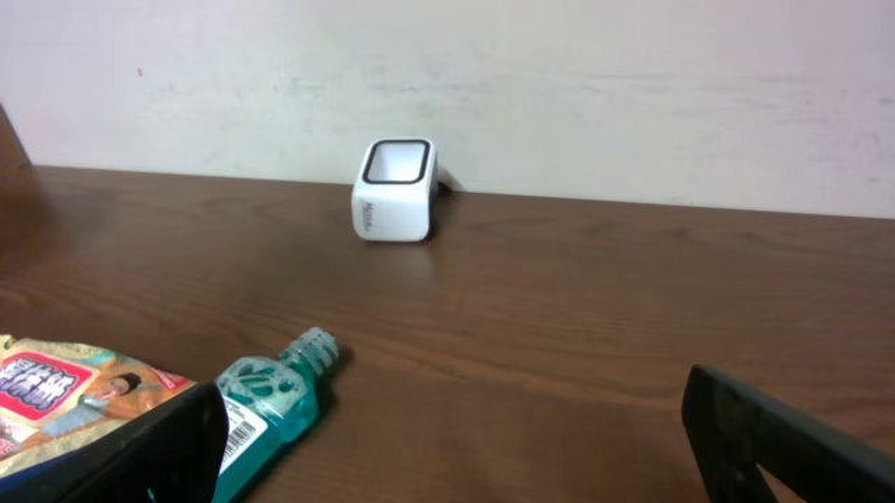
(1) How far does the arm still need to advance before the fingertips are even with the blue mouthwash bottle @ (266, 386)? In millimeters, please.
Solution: Approx. 149 mm.
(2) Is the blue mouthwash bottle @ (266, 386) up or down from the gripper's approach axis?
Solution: Down.
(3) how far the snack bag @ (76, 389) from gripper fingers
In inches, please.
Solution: Approx. 12.5 in.
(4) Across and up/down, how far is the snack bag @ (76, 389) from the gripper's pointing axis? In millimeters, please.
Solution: Left 242 mm / down 135 mm.
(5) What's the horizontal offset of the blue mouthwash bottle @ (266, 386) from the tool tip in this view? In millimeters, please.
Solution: Left 112 mm.
